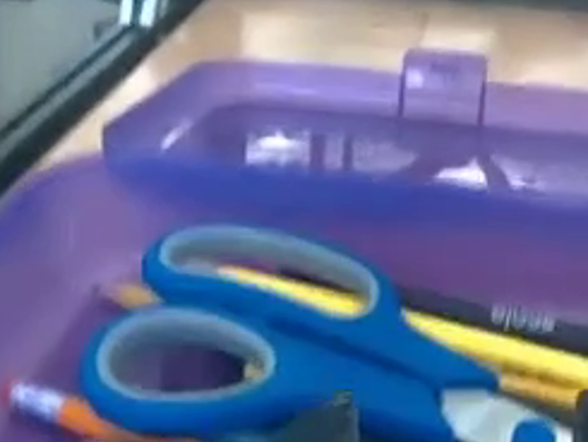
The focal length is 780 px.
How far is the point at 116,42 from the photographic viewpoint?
448 millimetres

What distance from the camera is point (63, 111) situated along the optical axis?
1.215 ft

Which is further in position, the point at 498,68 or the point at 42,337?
the point at 498,68

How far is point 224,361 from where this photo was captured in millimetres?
203

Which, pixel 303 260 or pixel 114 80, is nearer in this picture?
pixel 303 260

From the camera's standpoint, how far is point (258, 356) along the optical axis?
0.192 m

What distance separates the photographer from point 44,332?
23.5cm

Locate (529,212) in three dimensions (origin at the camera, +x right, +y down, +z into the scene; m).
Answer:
(0.070, -0.003, 0.226)

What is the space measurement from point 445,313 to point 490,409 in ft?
0.152

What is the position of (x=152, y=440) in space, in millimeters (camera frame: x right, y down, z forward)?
(-32, 51, 181)

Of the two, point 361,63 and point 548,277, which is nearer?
point 548,277

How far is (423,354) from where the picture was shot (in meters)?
0.187

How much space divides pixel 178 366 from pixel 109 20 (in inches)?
12.80

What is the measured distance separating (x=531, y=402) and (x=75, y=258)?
0.480 feet

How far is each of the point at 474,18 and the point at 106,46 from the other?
0.222 meters

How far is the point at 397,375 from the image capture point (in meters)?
0.184

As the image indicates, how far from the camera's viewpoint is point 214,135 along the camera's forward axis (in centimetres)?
33.8

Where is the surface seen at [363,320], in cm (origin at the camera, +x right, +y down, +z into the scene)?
(1.8, 2.5, 19.6)

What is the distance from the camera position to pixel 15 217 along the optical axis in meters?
0.232

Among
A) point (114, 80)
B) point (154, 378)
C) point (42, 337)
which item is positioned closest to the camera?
point (154, 378)

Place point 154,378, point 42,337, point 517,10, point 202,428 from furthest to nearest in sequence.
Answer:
point 517,10 > point 42,337 > point 154,378 > point 202,428

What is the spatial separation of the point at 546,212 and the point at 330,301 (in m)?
0.071
